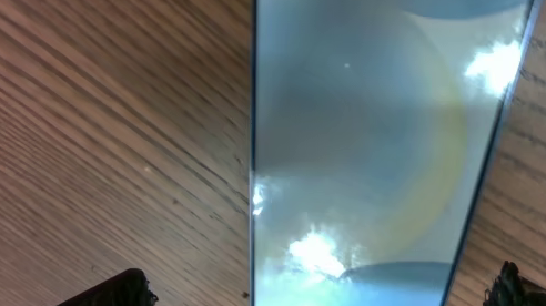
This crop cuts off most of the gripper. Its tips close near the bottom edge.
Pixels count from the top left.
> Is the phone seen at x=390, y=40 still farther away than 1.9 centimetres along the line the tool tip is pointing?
Yes.
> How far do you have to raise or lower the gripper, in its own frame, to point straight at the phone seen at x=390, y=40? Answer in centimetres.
The up/down move of the end effector in its own frame that lines it up with the phone seen at x=390, y=40 is 5.9 centimetres up.
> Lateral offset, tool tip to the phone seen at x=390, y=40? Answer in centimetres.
For the phone seen at x=390, y=40: 1.9 centimetres to the right.
